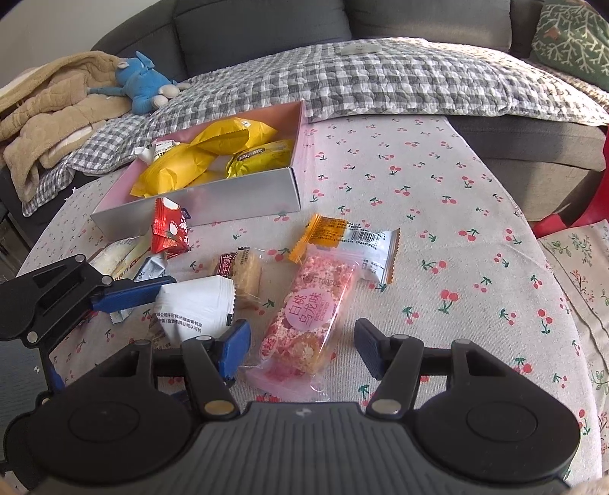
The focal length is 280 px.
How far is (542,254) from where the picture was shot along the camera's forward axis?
0.166m

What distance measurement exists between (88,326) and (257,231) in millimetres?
190

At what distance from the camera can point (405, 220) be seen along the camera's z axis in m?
0.220

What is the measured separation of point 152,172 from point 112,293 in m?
0.205

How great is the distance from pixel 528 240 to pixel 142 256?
341 mm

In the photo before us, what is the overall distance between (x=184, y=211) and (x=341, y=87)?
0.287m

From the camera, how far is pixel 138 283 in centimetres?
16.0

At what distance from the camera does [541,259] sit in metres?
0.163

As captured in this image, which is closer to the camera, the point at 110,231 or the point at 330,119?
the point at 110,231

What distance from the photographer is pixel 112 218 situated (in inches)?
10.42

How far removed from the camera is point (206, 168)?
0.342 meters

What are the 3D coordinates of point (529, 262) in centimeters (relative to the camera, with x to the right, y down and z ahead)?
(17.3, 0.3, 16.4)

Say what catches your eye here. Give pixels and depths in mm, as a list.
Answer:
- pink box [243, 201]: 246 mm
- pink bar [308, 316]: 138 mm
- cherry tablecloth [437, 198]: 230 mm

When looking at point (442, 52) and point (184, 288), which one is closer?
point (184, 288)

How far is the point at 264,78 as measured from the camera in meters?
0.408

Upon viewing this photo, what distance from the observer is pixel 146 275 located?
20.9 cm

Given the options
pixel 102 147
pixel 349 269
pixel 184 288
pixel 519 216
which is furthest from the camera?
pixel 102 147

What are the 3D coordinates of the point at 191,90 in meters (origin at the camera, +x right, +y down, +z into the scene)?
(-0.299, -0.458, 0.629)
